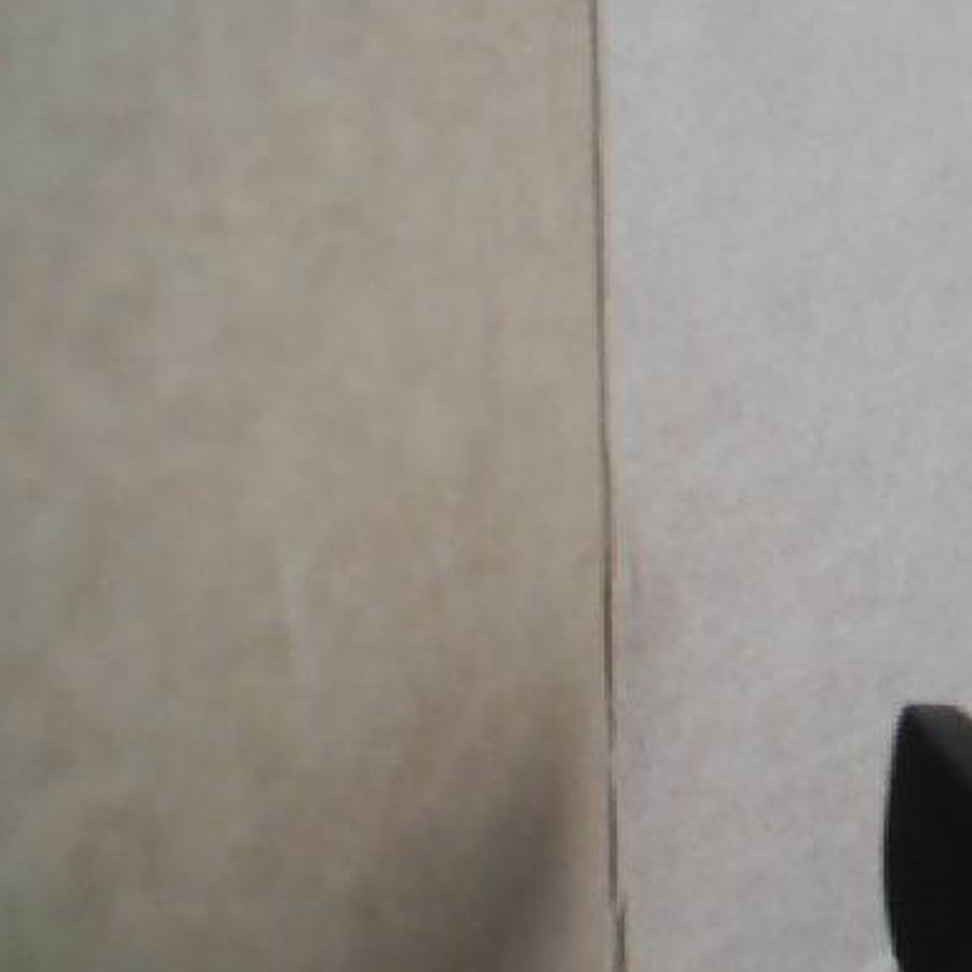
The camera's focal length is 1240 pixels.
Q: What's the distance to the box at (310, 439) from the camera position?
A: 4.9 inches
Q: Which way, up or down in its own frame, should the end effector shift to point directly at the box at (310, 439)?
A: up
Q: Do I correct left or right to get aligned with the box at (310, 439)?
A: left
